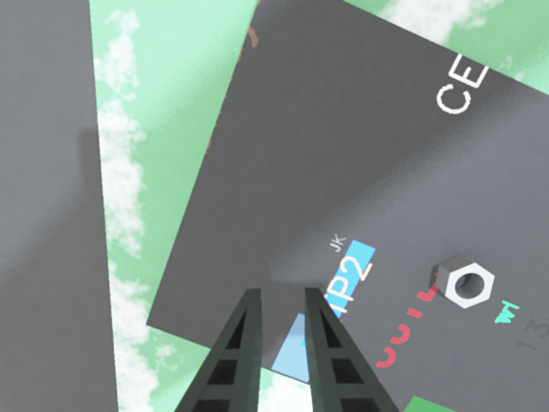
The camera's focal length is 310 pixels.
### What's the vertical misalignment between the gripper heading and the book at pixel (372,209), seen in the wrist cam in m?
Up: 0.016m

### How much further along its pointing direction must the tool tip go to reach the level of the book at pixel (372,209) in m?
Roughly 0.044m

### Is the gripper pointing at the nut at pixel (469,290) tightly enough, meaning within 0.035m? Return a boolean.
False

